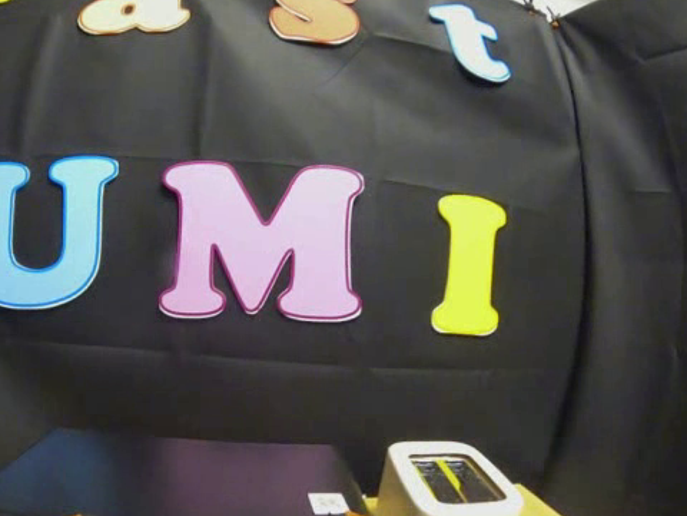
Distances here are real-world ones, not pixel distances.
spatial distance the spot at (12,509) to the spot at (152,101) - 80.5 cm
spatial distance the spot at (375,247) to the spot at (477,363) - 34.1 cm
spatial distance the spot at (93,283) to the spot at (25,23) - 69.9 cm
